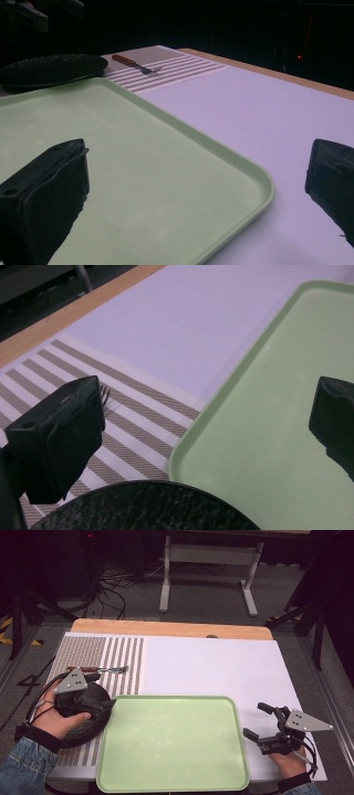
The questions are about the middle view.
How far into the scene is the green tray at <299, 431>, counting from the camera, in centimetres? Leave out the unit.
20.5
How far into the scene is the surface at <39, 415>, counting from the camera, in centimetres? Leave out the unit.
6.9
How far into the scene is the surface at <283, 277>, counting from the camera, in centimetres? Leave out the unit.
39.4
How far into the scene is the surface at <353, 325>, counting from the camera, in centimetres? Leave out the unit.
28.9
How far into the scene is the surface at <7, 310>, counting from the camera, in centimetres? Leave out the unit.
150.4
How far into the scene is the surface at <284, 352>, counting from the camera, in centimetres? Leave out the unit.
27.1
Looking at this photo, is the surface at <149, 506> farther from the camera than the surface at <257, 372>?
No
